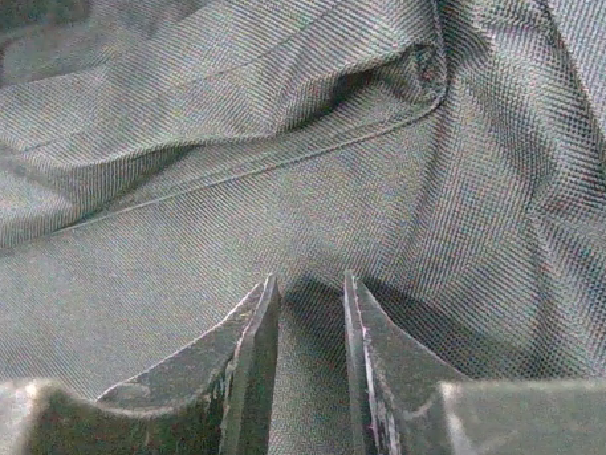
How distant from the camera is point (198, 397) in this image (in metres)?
0.071

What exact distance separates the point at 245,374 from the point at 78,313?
0.400 feet

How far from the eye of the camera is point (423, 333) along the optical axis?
0.439 ft

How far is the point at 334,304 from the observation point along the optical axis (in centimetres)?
14.7

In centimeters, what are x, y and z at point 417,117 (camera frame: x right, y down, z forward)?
(2.9, -2.8, 13.3)

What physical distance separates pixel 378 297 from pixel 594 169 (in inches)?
2.46

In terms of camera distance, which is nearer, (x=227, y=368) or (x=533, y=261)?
(x=227, y=368)

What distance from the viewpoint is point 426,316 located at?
133 millimetres

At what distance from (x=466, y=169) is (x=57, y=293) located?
0.157 metres

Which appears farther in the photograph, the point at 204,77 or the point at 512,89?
the point at 204,77

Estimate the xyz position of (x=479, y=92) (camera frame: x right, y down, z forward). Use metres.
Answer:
(0.040, -0.031, 0.115)

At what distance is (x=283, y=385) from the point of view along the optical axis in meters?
0.157

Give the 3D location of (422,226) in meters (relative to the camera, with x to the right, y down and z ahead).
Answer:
(0.031, 0.000, 0.133)

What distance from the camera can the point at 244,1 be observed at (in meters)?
0.139

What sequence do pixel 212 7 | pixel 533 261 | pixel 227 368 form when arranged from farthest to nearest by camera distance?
pixel 212 7 → pixel 533 261 → pixel 227 368

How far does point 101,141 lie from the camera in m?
0.164

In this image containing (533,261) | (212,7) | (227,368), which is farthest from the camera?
(212,7)

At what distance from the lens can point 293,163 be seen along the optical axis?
15.1cm

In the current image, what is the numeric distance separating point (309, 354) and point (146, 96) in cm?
9.1

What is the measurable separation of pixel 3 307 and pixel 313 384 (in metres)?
0.136

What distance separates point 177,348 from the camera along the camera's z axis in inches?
6.87

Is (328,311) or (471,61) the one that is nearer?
(471,61)

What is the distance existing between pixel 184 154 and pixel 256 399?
86mm
